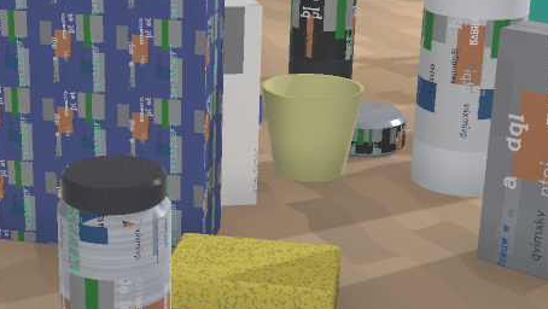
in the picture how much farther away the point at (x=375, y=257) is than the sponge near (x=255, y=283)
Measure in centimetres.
The point at (x=375, y=257) sits 11.8 cm further back.
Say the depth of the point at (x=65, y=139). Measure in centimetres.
72.7 cm from the camera.
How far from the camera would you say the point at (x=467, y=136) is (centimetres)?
86.9 cm or so.
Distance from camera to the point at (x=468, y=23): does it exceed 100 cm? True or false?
False
